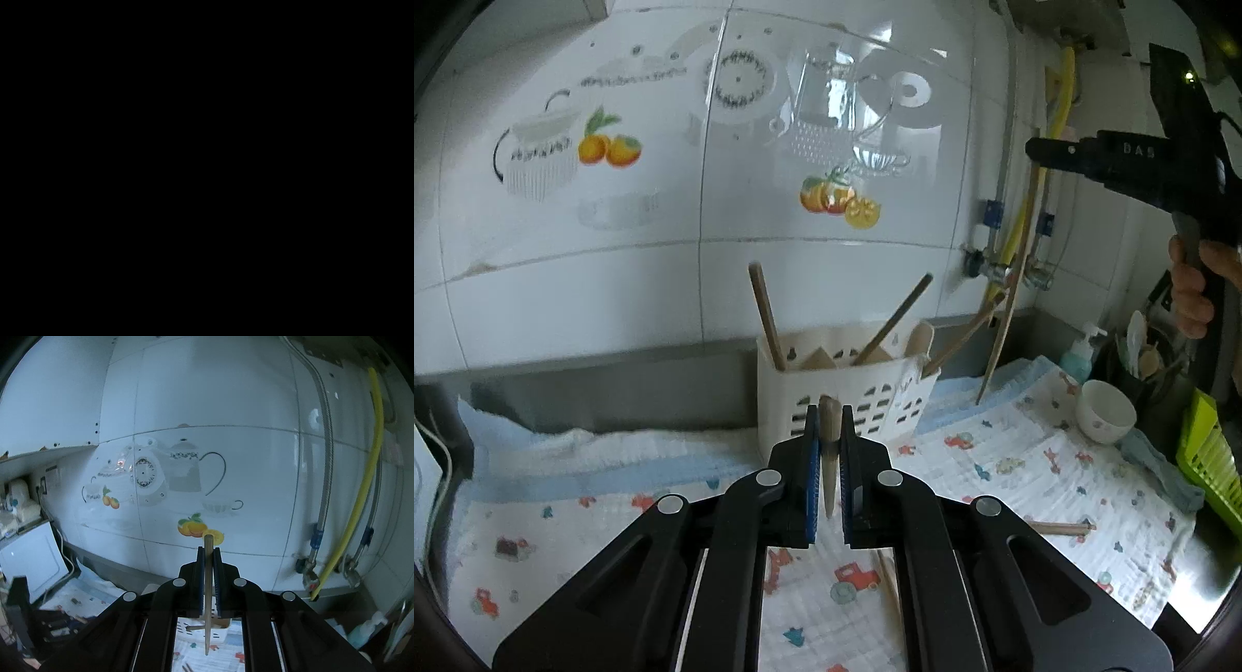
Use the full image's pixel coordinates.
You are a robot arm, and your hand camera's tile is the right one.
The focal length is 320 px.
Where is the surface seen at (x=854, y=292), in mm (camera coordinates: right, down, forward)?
(29, -50, 384)

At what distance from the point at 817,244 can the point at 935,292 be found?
205 millimetres

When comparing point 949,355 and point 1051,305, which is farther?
point 1051,305

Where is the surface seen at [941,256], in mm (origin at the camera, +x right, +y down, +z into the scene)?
(155, -109, 422)

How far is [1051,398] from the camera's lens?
46.5 cm

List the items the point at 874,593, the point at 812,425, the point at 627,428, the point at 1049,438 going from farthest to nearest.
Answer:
the point at 1049,438
the point at 627,428
the point at 874,593
the point at 812,425

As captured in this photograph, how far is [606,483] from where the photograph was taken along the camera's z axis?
24.5 centimetres

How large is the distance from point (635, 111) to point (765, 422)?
0.318 meters

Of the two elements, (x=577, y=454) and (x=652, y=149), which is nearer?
(x=652, y=149)

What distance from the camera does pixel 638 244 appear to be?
25.1 cm

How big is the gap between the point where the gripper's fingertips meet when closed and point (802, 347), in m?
0.179

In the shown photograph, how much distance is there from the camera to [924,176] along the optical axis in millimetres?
352

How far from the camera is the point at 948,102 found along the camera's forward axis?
1.035ft

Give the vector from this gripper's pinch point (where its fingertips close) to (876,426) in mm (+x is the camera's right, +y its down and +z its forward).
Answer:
(47, 61, 189)

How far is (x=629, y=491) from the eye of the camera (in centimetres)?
24.8

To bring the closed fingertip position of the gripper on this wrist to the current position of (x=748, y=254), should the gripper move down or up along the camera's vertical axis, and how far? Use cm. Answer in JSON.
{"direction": "up", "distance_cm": 11.5}

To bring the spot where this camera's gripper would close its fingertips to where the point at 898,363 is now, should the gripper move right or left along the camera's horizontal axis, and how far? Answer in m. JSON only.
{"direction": "right", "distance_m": 0.061}

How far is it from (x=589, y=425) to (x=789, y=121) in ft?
1.259

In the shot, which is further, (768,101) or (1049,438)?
(1049,438)

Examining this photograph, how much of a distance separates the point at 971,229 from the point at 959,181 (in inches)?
3.13

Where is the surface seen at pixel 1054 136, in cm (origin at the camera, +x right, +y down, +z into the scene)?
(33.1, -29.5, 31.7)

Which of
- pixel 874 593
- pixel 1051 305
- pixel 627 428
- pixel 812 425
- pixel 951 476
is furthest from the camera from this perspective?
pixel 1051 305

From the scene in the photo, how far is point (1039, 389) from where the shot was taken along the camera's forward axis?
0.476 m

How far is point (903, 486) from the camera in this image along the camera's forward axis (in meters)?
0.073

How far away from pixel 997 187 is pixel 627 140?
0.450 meters

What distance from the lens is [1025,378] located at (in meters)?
0.490

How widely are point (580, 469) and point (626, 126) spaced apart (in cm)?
34.4
